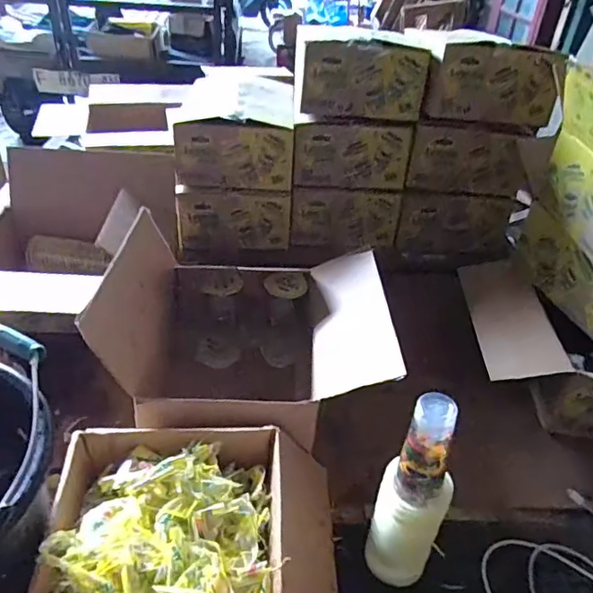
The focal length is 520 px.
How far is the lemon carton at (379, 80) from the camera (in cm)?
106.1
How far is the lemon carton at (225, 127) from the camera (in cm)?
116.4
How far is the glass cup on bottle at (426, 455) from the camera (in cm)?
53.9
